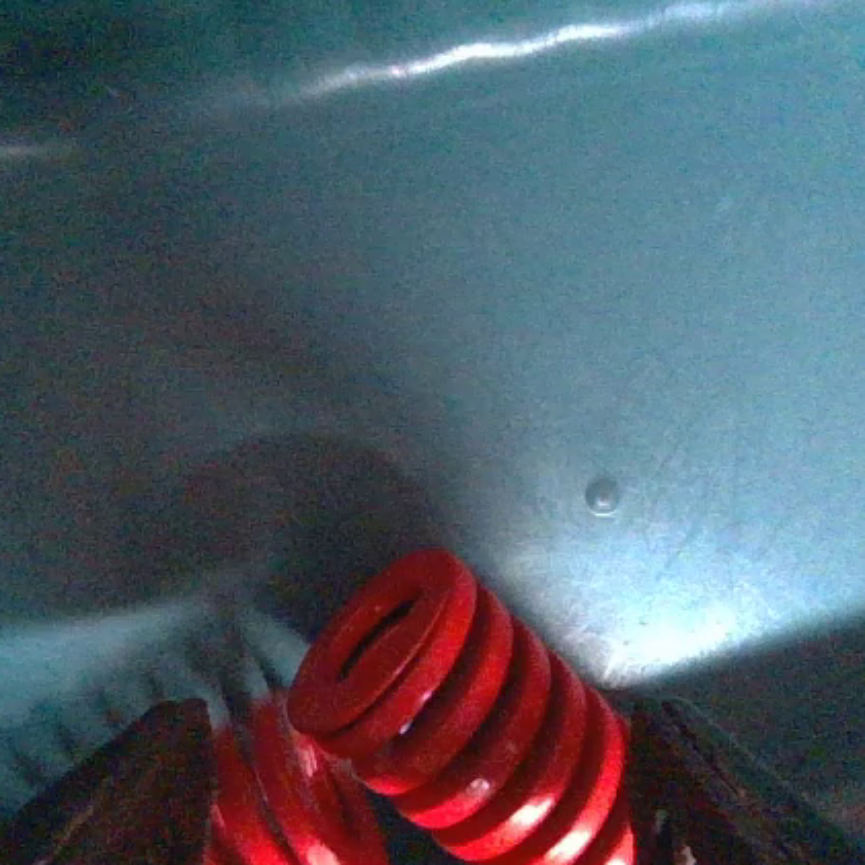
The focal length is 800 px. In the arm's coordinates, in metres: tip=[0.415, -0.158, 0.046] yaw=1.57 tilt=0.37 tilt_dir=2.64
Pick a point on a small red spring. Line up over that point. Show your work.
Small red spring: pixel (424, 685)
Spot straight below the gripper: (418, 735)
Offset right in the picture ≈ 0.001 m
Offset up in the picture ≈ 0.006 m
Picture right, in the arm's axes = (cos(yaw), sin(yaw)) = (cos(1.57), sin(1.57)) = (0.001, 1.000)
Picture up, in the arm's axes = (-sin(yaw), cos(yaw)) = (-1.000, 0.001)
Move = offset right × picture right + offset up × picture up = 0.001 × (0.001, 1.000) + 0.006 × (-1.000, 0.001) = (-0.006, 0.001) m
Goal = tip + move = (0.415, -0.158) + (-0.006, 0.001) = (0.409, -0.157) m
Distance to move = √((-0.006)² + 0.001²) = 0.006 m
Lined up before the move (within 0.02 m)? 0.006 < 0.02, so yes
